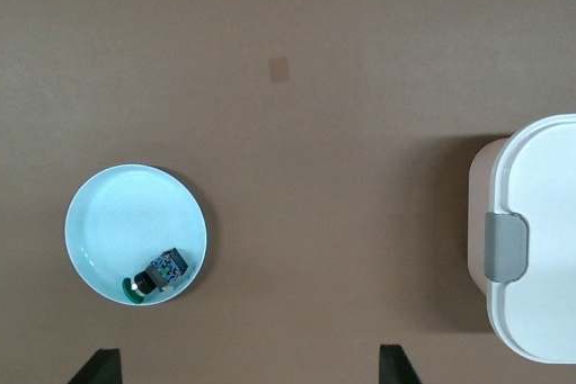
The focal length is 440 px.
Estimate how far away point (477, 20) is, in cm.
52.3
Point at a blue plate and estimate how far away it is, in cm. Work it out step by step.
Location: (133, 212)
Edges: (84, 183), (186, 285)
Size in the image = sqrt((186 - 84)**2 + (285 - 183)**2) = 144 px
Actual size ~ 18.4 cm
Distance = focal length * actual size / size in the image = 440 * 18.4 / 144 = 56.2 cm
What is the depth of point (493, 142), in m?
0.53
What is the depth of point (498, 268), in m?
0.40
